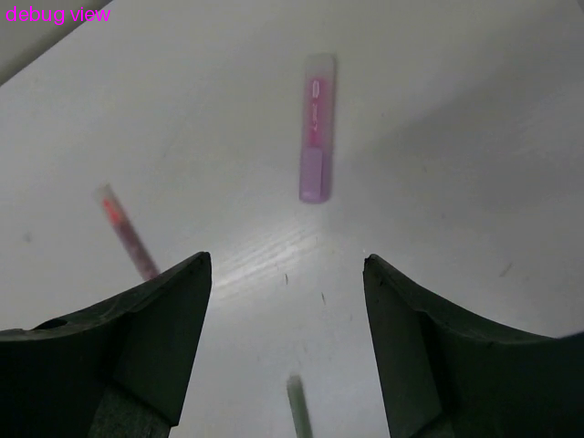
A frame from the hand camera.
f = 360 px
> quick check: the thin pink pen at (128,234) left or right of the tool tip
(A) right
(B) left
B
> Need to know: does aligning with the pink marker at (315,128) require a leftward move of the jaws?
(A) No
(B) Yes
A
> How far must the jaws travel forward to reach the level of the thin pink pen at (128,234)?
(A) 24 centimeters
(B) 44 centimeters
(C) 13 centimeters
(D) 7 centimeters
C
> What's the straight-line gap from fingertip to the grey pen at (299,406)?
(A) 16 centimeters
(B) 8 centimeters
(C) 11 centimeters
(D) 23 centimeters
D
